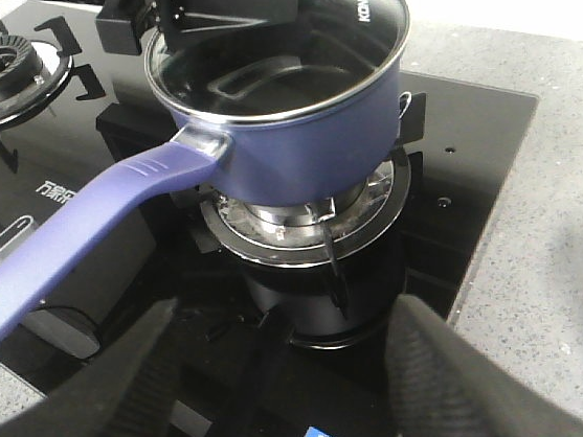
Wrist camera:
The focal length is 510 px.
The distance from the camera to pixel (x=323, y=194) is 0.33 m.
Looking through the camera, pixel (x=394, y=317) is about 0.11 m away.
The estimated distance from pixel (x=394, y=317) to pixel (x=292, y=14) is 0.23 m.
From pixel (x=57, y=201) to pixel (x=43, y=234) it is 0.27 m.
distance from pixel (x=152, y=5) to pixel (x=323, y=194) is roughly 0.15 m
